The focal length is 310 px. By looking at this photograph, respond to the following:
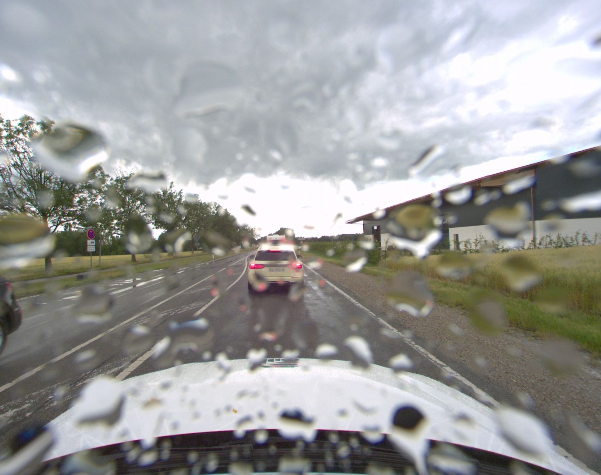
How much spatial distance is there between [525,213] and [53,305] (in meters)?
37.5

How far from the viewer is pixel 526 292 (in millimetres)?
9799

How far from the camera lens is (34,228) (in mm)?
21379

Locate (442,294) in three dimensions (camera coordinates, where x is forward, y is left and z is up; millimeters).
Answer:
(9310, -4008, -1635)

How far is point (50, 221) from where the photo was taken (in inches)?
759

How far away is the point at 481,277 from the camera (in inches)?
463

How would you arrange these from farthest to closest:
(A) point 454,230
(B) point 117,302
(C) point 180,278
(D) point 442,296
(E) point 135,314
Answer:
(A) point 454,230
(C) point 180,278
(D) point 442,296
(B) point 117,302
(E) point 135,314

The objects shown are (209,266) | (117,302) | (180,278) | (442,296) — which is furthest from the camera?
(209,266)

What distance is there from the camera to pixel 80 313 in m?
5.95

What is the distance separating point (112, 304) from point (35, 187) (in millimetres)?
17809

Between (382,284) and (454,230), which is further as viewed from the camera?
(454,230)

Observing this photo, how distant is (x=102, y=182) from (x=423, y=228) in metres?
46.5

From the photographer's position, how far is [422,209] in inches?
2069

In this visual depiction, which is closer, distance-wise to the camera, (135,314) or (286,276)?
(135,314)

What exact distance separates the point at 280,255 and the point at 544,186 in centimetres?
3130

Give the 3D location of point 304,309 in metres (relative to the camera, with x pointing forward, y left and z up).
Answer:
(9.18, -0.06, -2.12)

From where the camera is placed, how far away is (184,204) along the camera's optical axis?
53.4 meters

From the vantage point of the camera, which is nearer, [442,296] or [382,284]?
[442,296]

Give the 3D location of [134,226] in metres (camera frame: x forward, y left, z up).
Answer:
(40.58, 23.17, 1.42)

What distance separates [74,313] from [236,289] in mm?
4224

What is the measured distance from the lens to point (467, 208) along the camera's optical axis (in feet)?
135

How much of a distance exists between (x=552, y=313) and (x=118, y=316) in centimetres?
967

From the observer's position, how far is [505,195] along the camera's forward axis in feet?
113
